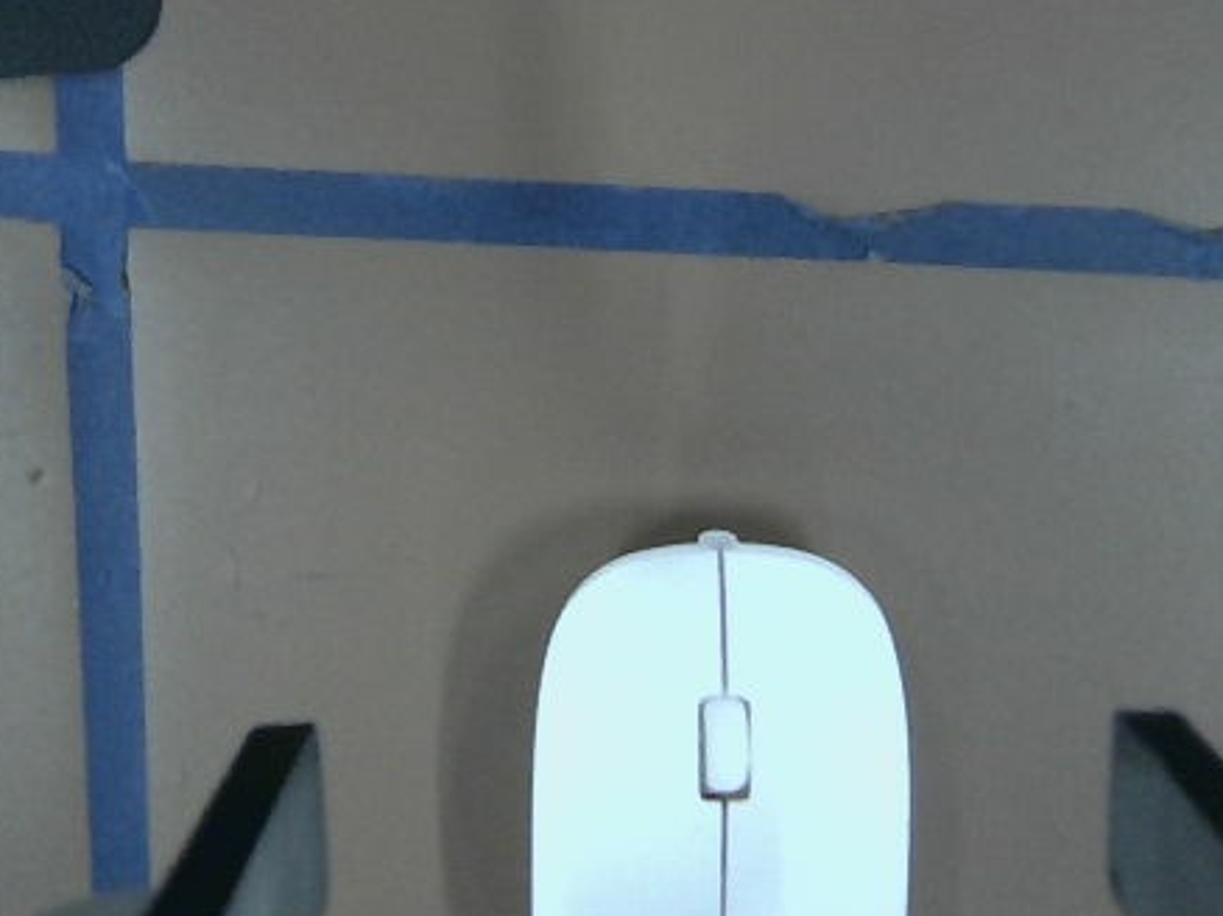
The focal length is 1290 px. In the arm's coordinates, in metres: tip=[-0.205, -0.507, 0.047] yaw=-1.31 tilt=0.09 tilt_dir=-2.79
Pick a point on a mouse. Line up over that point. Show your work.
Mouse: at (721, 741)
Going straight down, the gripper lands at: (692, 638)
Offset right in the picture ≈ 0.004 m
Offset up in the picture ≈ -0.015 m
Picture right, in the arm's axes = (cos(yaw), sin(yaw)) = (cos(-1.31), sin(-1.31)) = (0.258, -0.966)
Picture up, in the arm's axes = (-sin(yaw), cos(yaw)) = (0.966, 0.258)
Move = offset right × picture right + offset up × picture up = 0.004 × (0.258, -0.966) + (-0.015) × (0.966, 0.258) = (-0.013, -0.008) m
Target = tip + move = (-0.205, -0.507) + (-0.013, -0.008) = (-0.218, -0.515) m
Distance to move = √((-0.013)² + (-0.008)²) = 0.015 m
Lined up before moving (within 0.02 m)? 0.015 < 0.02, so yes
